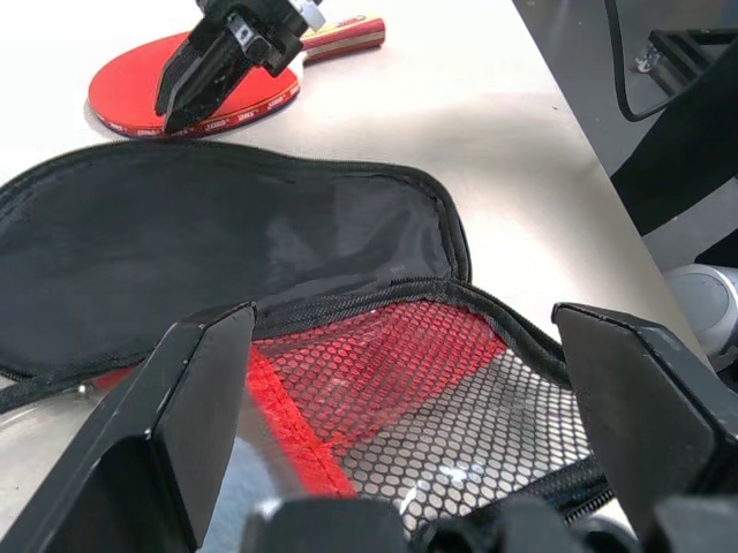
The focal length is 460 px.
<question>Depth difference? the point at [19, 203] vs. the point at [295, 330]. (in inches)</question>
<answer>2.3 inches</answer>
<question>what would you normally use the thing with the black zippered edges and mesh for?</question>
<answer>it's used for storing and carrying things.</answer>
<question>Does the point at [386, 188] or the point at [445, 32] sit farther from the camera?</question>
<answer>the point at [445, 32]</answer>
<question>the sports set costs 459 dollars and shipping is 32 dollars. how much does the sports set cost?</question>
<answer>459 dollars</answer>
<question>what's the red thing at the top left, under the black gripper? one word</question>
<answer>paddle</answer>
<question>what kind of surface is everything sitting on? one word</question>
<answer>table</answer>
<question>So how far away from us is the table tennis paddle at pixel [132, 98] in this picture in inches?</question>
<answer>14.0 inches</answer>
